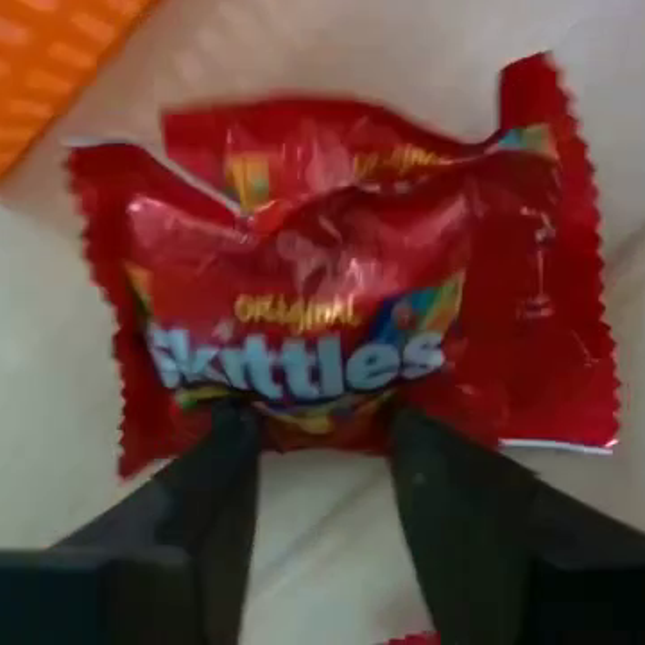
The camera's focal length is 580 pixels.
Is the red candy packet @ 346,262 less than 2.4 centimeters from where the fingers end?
Nope.
